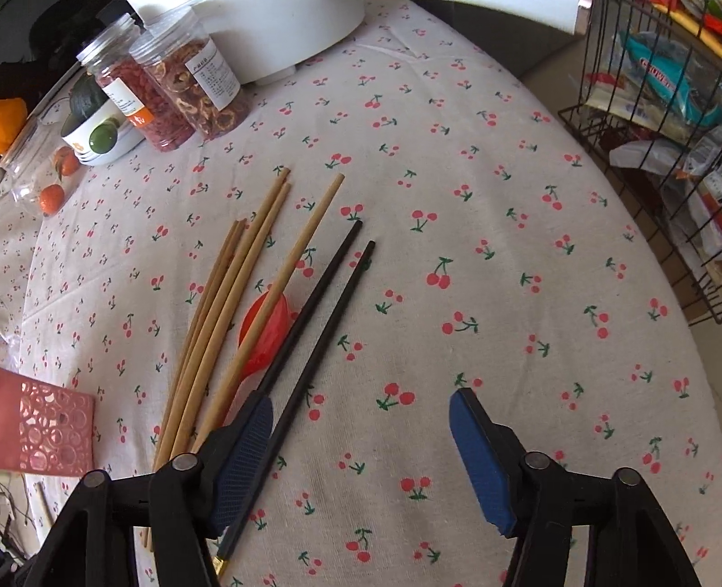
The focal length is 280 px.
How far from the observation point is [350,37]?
10.65 inches

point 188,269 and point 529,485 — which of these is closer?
point 529,485

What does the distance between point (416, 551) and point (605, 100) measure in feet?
1.40

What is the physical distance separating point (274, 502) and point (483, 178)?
21.9 cm

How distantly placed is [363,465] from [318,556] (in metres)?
0.06

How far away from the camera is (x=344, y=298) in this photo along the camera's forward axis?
0.571ft

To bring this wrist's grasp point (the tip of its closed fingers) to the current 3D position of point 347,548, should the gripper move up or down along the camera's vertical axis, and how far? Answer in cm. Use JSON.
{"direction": "down", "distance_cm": 8.4}

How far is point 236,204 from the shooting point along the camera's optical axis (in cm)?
21.8

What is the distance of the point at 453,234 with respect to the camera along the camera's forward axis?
17.6 centimetres

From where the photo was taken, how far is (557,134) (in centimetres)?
18.4

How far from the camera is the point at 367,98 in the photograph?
0.752ft

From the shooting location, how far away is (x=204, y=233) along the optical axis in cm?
21.6

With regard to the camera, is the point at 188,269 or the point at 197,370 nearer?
the point at 197,370

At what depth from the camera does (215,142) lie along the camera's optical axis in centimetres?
25.2

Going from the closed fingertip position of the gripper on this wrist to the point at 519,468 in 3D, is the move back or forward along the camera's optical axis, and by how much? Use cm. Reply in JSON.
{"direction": "back", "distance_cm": 5.8}

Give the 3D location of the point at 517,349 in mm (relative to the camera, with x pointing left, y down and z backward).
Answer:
(-75, 22, -147)

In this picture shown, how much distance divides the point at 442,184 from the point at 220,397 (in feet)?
0.58

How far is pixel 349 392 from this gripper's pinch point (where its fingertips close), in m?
0.03

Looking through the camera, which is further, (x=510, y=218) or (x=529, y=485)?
(x=510, y=218)

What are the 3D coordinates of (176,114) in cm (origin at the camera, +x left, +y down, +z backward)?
(17.5, -17.8, -23.9)

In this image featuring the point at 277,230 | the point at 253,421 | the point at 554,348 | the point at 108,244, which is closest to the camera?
the point at 253,421

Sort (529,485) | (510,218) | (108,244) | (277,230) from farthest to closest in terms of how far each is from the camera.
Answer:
(108,244) > (277,230) > (510,218) > (529,485)

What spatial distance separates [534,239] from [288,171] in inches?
6.55

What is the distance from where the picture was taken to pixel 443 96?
21.5 centimetres

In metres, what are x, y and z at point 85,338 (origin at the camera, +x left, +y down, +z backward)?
(0.242, 0.031, -0.214)

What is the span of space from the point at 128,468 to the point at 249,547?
0.11 m

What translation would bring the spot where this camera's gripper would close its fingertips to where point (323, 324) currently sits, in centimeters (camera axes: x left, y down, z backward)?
(2.1, -2.5, -4.6)
